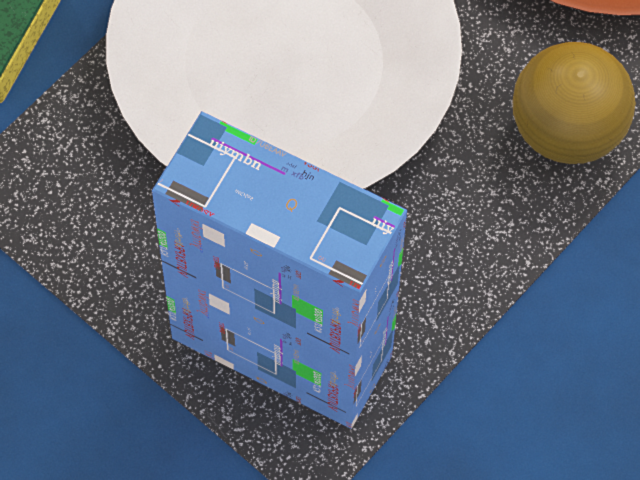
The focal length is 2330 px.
So how far away from us is pixel column 215, row 112 in this picture in cm? Roughly is fine. Format: JSON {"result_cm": 111}
Which is farther away in this picture, pixel column 407, row 269 or the box @ column 279, row 267? Format: JSON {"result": "pixel column 407, row 269"}
Along the viewing direction, how far away is the ball @ column 573, row 102 in cm? Roughly is fine. Format: JSON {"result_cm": 106}
